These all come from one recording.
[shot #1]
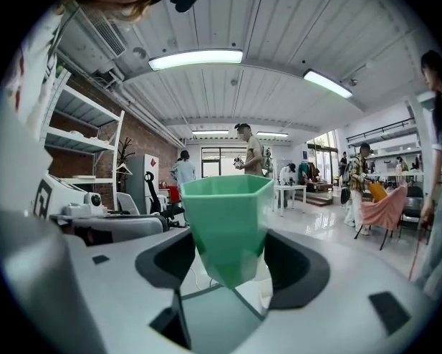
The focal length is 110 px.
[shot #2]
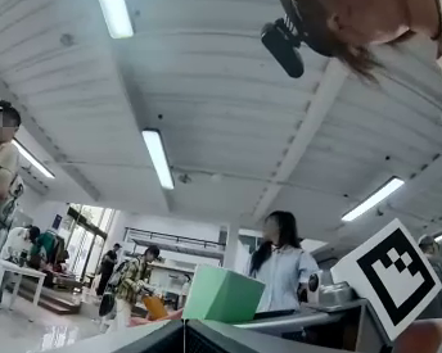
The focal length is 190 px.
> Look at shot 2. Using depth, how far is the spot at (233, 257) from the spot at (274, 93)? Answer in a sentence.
As the crow flies, the spot at (233, 257) to the spot at (274, 93) is 3.09 m.
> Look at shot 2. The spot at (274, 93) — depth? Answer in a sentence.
The camera is separated from the spot at (274, 93) by 2.07 m.
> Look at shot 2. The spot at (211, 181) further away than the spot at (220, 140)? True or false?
True.
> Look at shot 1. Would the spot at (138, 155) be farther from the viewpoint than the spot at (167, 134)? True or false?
False.
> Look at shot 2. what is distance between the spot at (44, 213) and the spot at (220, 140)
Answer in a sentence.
The direct distance between the spot at (44, 213) and the spot at (220, 140) works out to 5.10 m.
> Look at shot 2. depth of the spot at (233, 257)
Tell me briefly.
The depth of the spot at (233, 257) is 3.81 m.
